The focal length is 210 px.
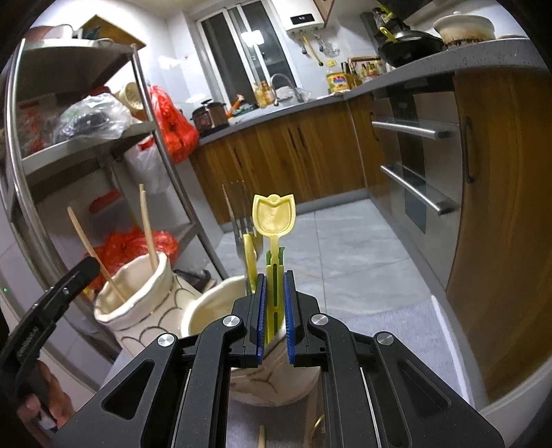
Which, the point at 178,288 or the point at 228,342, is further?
the point at 178,288

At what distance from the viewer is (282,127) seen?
51.62 inches

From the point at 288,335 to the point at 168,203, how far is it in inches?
50.23

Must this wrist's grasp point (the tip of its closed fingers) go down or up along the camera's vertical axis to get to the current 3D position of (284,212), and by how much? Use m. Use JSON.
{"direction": "up", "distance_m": 0.046}

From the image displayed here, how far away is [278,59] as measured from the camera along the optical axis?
158.4cm

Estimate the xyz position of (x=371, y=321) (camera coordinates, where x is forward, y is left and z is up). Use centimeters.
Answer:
(18.3, -9.5, -9.3)

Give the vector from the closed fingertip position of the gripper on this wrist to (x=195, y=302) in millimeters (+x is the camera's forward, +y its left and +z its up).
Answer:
(17, 63, -20)

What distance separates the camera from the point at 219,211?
5.491ft

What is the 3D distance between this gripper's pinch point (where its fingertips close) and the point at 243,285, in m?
0.043

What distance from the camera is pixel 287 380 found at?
0.107 m

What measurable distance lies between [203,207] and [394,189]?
1.311 metres

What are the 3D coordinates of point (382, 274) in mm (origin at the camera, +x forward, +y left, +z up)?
(858, -476, -209)

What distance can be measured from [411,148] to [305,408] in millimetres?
761

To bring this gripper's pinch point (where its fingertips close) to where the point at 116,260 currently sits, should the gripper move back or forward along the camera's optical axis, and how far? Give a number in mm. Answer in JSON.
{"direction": "forward", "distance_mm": 326}

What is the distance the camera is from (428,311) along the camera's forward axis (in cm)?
16.2

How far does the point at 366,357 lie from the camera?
0.064 metres

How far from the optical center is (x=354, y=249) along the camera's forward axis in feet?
3.552

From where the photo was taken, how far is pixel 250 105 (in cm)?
179.1

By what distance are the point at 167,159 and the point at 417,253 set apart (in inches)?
42.20

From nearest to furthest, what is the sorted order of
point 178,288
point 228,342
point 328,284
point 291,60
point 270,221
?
point 228,342
point 270,221
point 178,288
point 328,284
point 291,60

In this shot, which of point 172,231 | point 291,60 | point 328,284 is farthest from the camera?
point 291,60

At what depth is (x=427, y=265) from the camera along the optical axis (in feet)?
2.196

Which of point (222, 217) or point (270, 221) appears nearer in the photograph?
point (270, 221)

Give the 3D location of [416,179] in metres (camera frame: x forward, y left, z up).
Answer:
(0.623, -0.497, 0.173)

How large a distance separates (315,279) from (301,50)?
6.282ft

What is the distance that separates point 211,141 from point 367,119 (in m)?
1.054

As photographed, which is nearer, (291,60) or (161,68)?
(161,68)
